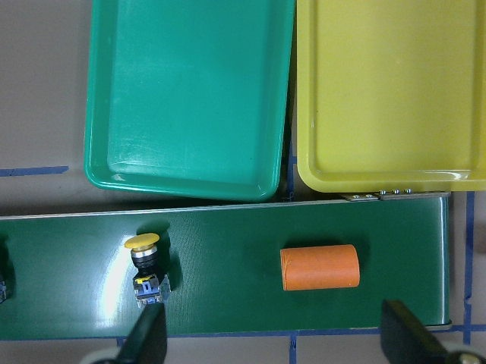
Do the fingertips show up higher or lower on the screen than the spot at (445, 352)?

In the image, the fingertips appear higher than the spot at (445, 352).

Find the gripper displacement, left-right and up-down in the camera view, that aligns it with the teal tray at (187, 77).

3.4 in to the left and 6.3 in up in the gripper's frame.

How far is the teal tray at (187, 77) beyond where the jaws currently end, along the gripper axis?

About 12.7 in along the axis.

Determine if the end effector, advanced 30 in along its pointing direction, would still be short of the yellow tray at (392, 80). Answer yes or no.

No

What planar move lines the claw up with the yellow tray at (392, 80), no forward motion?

I'd say 7.0 in to the right and 6.1 in up.

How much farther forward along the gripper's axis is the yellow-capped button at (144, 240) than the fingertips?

9.3 in ahead.

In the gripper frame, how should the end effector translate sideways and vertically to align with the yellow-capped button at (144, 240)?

To center the yellow-capped button at (144, 240) on the tool axis, the gripper moves 4.9 in to the left and 1.4 in down.

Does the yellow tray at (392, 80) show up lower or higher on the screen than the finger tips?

The yellow tray at (392, 80) is higher in the shot.

